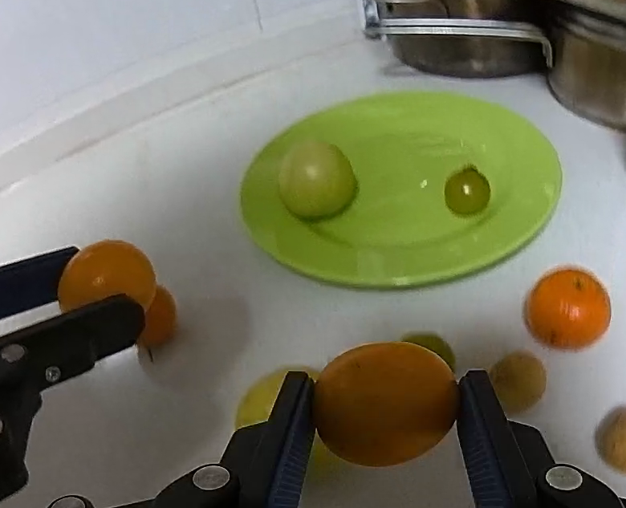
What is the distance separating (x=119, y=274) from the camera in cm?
15.3

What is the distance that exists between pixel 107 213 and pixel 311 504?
1.001 feet

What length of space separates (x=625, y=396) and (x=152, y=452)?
23.5cm

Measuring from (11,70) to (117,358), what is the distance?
0.372 metres

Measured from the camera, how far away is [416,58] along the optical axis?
0.470m

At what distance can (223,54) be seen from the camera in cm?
52.5

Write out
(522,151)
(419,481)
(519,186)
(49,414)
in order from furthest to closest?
(522,151) > (519,186) > (49,414) > (419,481)

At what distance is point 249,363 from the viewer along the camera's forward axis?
260mm

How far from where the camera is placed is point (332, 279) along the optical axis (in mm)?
267

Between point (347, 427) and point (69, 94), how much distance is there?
1.706 feet

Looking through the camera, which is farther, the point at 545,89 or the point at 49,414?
the point at 545,89

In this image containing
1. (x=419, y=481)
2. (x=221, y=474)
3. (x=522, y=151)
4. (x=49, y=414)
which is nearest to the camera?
(x=221, y=474)

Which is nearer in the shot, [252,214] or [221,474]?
[221,474]

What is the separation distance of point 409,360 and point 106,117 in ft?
1.652

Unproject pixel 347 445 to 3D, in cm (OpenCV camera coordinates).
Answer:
(0.7, 4.6, 11.2)

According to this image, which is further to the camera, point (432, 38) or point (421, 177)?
point (432, 38)

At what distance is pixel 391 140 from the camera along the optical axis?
0.382 metres

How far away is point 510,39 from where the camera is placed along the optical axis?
0.410m

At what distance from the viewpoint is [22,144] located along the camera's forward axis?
0.481 metres

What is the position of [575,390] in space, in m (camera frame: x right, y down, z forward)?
(0.122, 0.066, 0.204)

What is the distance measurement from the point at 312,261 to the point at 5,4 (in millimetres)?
438

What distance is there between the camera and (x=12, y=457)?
85 mm

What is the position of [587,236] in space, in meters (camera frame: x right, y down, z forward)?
(0.168, -0.011, 0.272)
